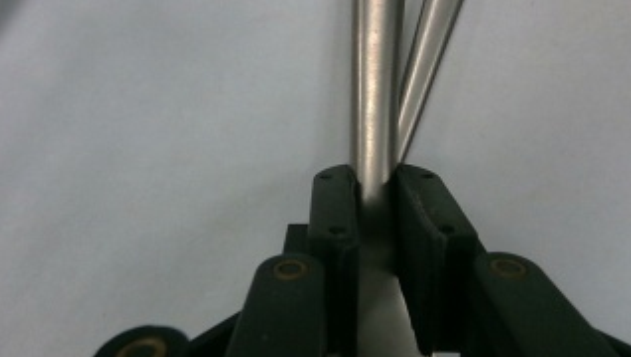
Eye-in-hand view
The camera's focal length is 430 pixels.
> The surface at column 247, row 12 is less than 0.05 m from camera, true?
No
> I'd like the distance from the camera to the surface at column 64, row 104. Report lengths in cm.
11.2 cm.
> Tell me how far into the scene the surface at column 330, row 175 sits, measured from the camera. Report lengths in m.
Roughly 0.094 m.
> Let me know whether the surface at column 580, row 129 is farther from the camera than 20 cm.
No
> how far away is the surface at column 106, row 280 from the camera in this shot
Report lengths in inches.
It's 4.4 in away.
